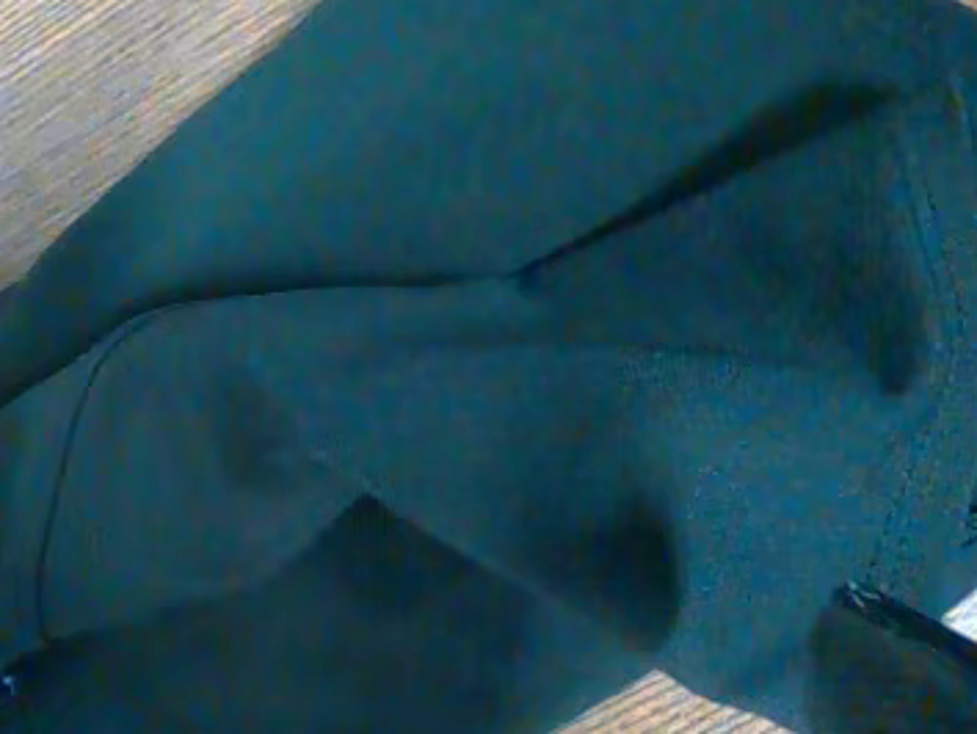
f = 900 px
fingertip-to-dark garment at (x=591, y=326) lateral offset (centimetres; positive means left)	-3.7
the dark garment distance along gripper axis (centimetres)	7.7
